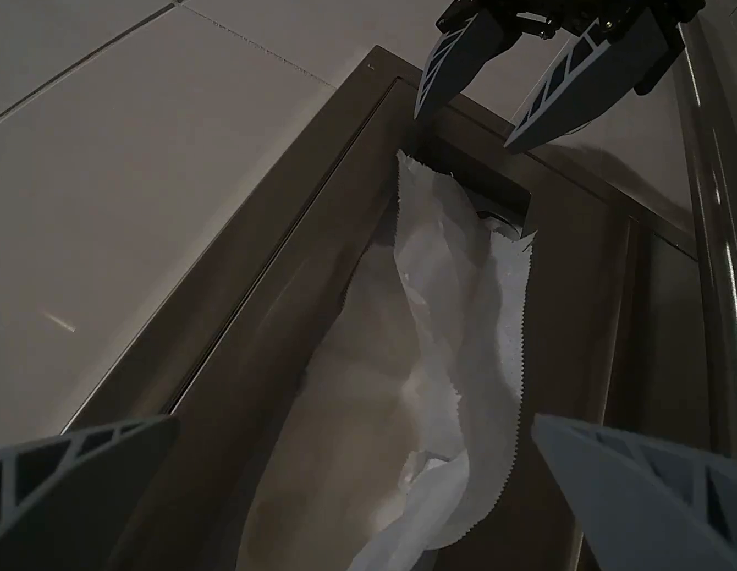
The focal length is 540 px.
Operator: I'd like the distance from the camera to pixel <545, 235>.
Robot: About 0.319 m from the camera.
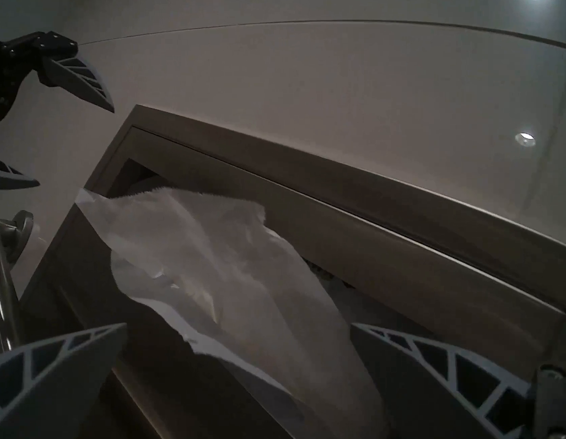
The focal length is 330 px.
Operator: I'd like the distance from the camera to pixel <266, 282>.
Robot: About 0.165 m from the camera.
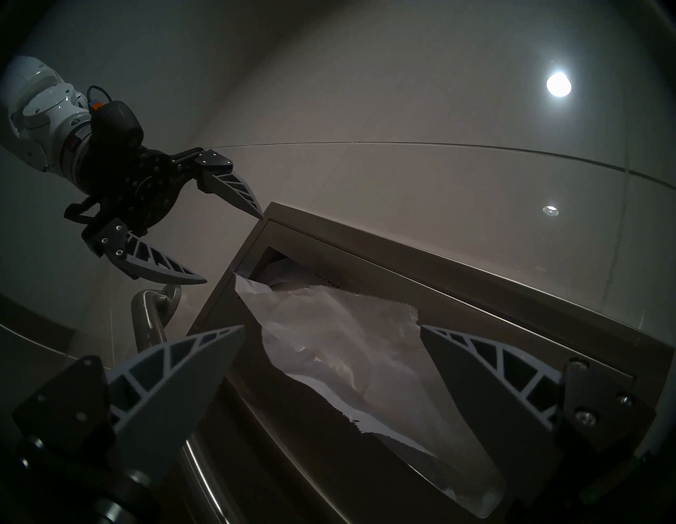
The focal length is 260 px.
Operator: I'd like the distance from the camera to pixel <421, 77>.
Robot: About 0.327 m from the camera.
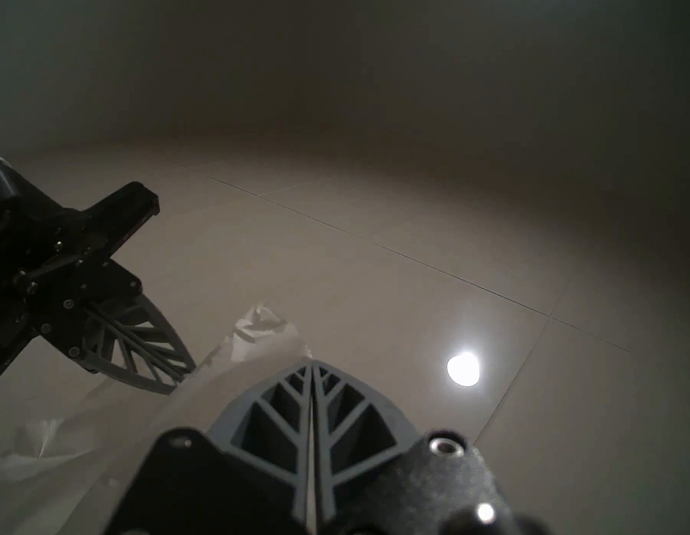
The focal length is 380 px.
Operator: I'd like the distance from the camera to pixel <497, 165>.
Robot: About 1.194 m from the camera.
